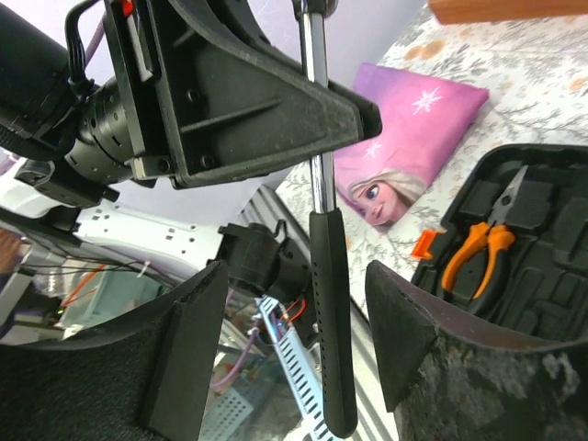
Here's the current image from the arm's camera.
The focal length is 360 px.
Seen from the camera, the black tool case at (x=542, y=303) lies at a depth of 29.6 centimeters.
The handle at (x=327, y=231) is located 2.0 centimeters from the end effector's fingertips.
To be level with the pliers, the gripper must still advance 13.5 centimeters.
With the gripper as reference, the black tool case sits to the right.
To line up with the pliers, the gripper must shift right.
